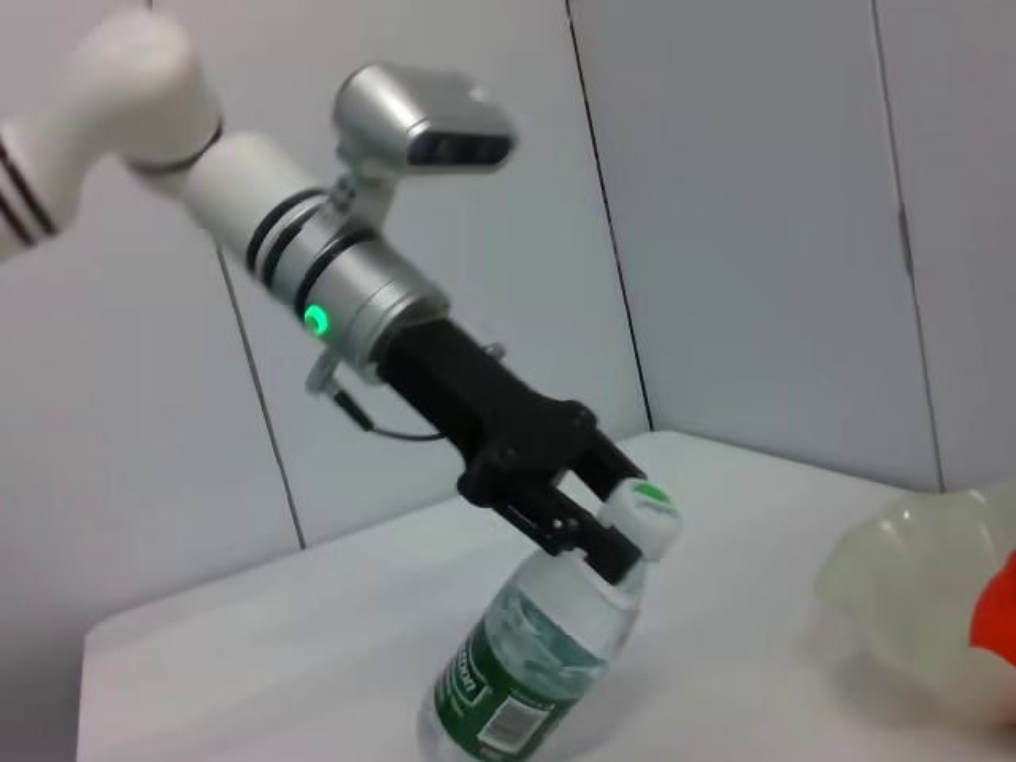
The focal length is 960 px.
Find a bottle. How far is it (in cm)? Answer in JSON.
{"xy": [556, 626], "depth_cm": 42.8}
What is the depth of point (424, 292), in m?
0.46
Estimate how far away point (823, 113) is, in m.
0.71
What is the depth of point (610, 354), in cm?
104.9
